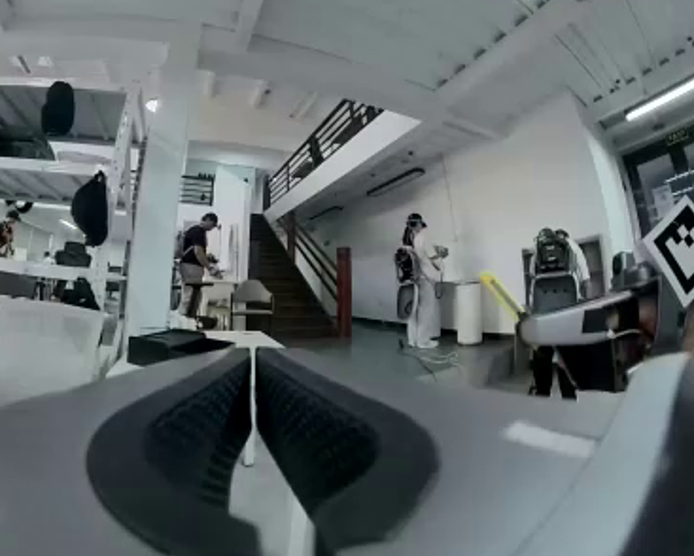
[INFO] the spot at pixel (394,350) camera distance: 361.4 centimetres
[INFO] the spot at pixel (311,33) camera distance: 171.7 centimetres
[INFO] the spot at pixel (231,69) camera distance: 166.7 centimetres
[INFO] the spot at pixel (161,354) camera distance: 68.6 centimetres
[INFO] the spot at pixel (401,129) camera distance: 321.7 centimetres
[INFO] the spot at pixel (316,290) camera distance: 542.0 centimetres
